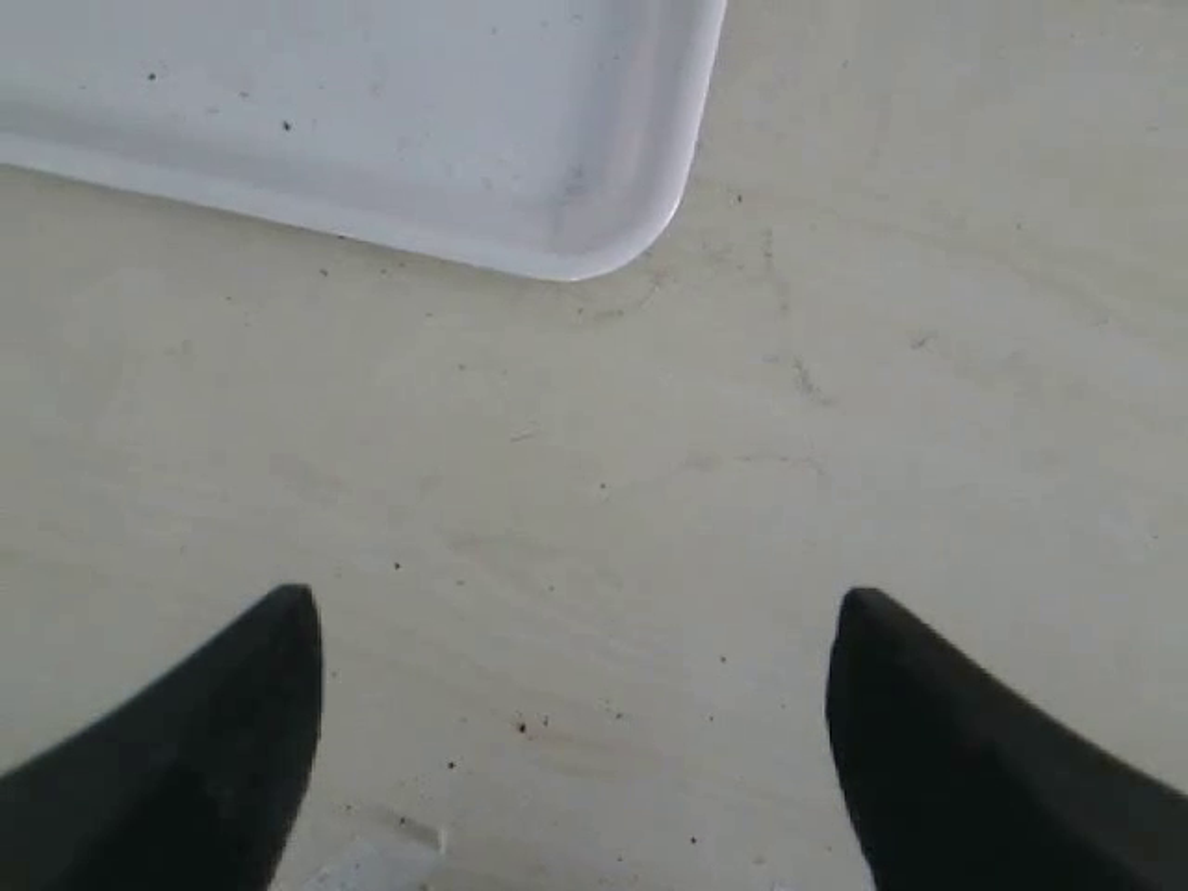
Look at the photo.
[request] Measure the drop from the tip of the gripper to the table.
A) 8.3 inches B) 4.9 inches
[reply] B
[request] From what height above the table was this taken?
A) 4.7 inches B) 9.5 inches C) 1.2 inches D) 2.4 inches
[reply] B
